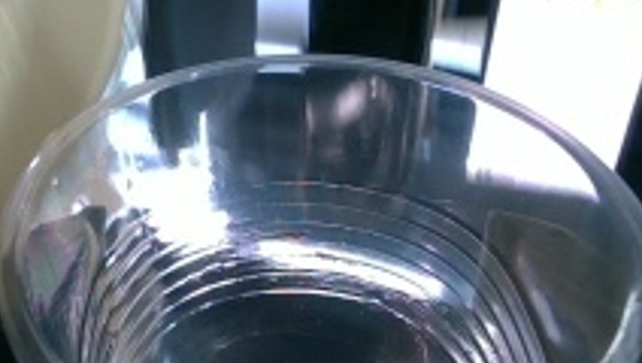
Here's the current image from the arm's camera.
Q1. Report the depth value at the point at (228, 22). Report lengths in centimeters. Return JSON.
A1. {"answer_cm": 107.1}

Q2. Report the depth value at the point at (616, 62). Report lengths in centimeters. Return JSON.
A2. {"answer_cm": 186.1}

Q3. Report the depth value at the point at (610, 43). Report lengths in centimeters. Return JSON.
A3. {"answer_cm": 184.5}

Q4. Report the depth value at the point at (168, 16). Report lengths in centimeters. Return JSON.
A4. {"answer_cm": 87.2}

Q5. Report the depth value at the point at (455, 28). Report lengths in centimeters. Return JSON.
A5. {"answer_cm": 153.1}

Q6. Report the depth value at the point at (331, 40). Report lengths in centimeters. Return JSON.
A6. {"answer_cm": 85.9}

